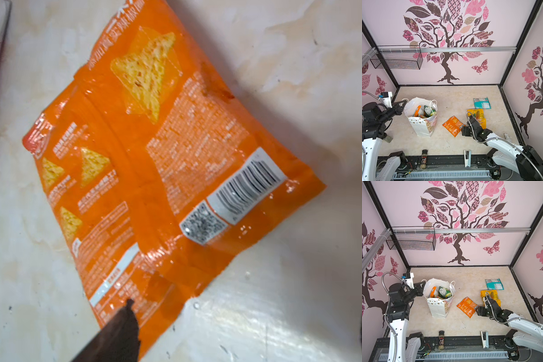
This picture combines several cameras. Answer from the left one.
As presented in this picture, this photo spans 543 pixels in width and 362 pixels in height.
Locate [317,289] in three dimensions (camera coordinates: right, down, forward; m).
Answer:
(0.057, 0.042, 0.121)

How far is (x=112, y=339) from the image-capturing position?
0.090m

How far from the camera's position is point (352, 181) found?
11.2 cm

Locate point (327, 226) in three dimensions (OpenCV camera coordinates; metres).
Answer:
(0.061, 0.018, 0.118)

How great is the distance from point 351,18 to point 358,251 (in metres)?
0.091

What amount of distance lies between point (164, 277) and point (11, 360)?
0.160 m

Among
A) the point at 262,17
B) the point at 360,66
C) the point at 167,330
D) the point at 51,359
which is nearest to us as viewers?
the point at 360,66

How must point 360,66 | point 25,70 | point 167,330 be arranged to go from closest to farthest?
point 360,66 < point 167,330 < point 25,70

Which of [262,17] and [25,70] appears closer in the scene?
[262,17]

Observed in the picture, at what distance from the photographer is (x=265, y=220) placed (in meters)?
0.128

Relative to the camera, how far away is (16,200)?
0.814 feet

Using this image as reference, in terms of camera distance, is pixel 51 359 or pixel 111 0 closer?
pixel 111 0

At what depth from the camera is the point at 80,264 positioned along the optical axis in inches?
6.90

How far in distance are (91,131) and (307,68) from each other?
0.117m

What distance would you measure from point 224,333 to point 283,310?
0.032m

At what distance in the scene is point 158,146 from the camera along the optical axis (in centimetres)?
14.9

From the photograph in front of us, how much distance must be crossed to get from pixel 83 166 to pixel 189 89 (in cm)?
7.6

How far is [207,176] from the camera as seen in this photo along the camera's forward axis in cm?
13.1

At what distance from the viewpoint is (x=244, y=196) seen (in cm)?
12.2

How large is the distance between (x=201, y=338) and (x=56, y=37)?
205 millimetres

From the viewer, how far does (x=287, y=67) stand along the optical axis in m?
0.128

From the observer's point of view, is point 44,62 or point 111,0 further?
point 44,62

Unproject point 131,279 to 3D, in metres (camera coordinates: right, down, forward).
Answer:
(-0.021, 0.042, 0.153)
